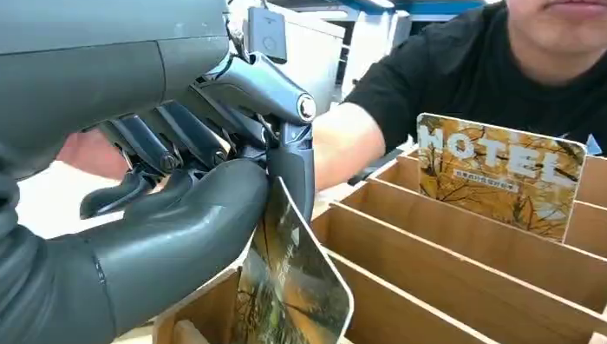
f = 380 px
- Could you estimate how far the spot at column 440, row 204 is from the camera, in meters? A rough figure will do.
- That's 0.16 m.
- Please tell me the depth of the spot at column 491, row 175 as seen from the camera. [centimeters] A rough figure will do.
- Around 14 cm.
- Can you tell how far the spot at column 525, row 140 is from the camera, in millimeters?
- The depth is 128 mm.
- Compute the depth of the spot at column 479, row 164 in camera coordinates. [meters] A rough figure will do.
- Approximately 0.14 m.
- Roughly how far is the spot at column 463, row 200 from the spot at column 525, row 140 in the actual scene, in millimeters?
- Estimated: 37 mm.
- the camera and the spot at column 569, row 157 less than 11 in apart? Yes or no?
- yes
